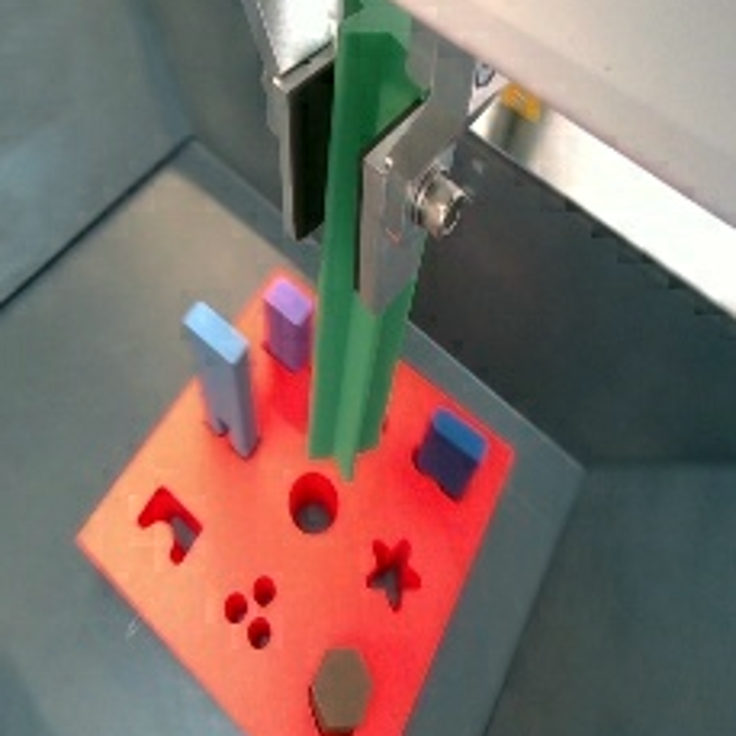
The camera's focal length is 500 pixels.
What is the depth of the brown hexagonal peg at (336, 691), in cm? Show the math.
Actual span ≈ 2.9 cm
Edges: (313, 687), (367, 698)
Span in pixels = √((367 − 313)² + (698 − 687)²) = 55 px
Distance from the camera = focal length × actual span / span in pixels = 500 × 2.9 / 55 = 26.4 cm
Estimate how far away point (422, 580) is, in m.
0.34
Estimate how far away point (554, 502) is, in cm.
42.5
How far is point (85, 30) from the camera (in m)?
0.52
